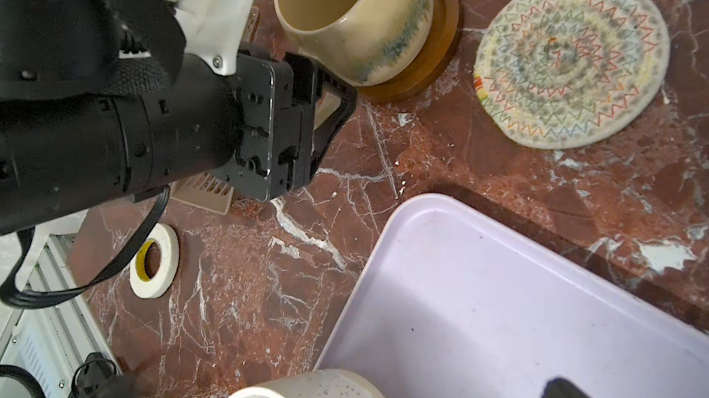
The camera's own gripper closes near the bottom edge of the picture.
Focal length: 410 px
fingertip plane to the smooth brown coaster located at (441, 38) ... 235mm
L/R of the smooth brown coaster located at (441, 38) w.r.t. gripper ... right
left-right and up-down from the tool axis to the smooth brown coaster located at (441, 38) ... right 82mm and up 31mm
